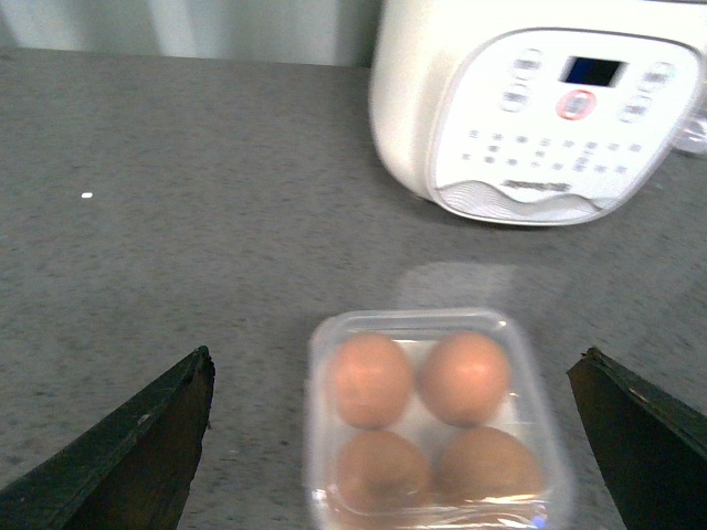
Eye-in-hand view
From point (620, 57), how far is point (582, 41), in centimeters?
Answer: 2.6 cm.
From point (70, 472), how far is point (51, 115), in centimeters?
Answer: 46.3 cm.
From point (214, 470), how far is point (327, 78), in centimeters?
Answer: 43.6 cm.
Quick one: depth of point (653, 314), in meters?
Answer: 0.314 m.
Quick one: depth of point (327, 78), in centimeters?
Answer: 50.9 cm.
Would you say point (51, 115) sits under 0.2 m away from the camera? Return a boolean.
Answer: False
